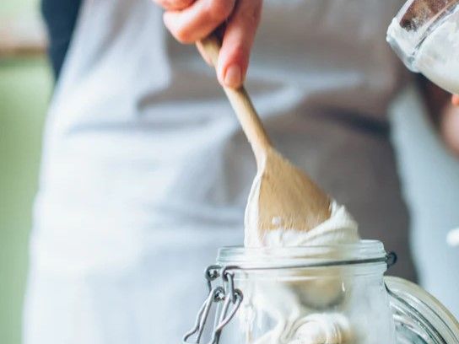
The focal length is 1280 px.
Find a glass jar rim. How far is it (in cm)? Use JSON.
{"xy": [305, 256], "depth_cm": 71.3}
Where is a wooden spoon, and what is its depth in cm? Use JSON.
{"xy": [273, 168], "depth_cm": 77.5}
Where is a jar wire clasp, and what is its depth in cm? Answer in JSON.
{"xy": [220, 315], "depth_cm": 75.5}
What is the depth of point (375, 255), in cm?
73.6
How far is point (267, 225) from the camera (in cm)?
75.6
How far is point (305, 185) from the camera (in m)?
0.779
